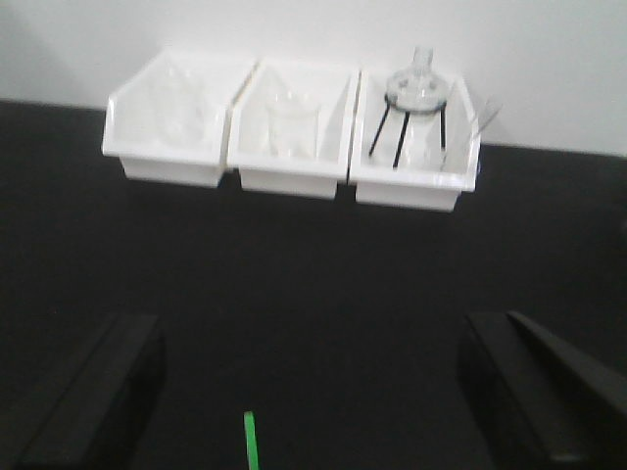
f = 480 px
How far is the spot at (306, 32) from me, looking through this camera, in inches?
~29.0 in

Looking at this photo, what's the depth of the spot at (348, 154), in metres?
~0.615 m

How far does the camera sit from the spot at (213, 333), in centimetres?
~47.4 cm

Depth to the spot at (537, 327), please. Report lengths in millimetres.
~108 mm

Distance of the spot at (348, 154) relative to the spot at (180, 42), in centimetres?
~35.9 cm

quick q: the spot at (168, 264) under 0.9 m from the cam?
Yes

